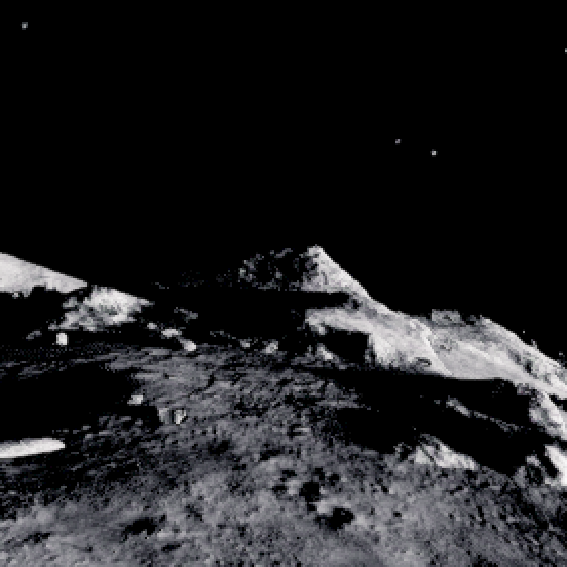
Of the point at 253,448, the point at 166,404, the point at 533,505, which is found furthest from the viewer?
the point at 166,404

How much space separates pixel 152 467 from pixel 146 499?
2.00m

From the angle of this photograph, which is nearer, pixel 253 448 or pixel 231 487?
pixel 231 487

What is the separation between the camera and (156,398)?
1821 cm

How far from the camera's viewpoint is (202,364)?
25637 millimetres

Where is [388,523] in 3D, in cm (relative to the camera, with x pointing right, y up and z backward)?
(196, -470, -1251)

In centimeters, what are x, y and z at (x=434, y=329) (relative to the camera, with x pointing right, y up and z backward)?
(1199, -444, -5710)

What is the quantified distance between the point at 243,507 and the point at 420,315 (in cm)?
5469

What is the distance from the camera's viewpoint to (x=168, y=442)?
14.4 metres

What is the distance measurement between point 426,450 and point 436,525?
505 cm

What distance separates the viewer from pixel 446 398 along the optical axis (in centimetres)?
2528

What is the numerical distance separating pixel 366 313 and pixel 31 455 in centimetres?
2931

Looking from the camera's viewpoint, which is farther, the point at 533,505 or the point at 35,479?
the point at 533,505

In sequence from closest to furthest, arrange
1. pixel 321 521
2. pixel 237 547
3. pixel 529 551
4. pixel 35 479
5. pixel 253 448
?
pixel 237 547 → pixel 35 479 → pixel 321 521 → pixel 529 551 → pixel 253 448

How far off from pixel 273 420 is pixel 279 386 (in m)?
5.14

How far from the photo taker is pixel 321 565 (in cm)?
958

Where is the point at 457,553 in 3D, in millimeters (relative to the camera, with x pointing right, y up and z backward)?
(3032, -4930, -11815)

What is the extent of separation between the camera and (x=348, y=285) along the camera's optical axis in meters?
51.7

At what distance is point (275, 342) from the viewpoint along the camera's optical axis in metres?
31.8

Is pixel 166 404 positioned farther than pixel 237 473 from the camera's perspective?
Yes

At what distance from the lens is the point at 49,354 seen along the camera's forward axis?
2339 centimetres

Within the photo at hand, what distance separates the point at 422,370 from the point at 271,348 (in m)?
7.19

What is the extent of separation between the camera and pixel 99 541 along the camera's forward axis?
8.46 m
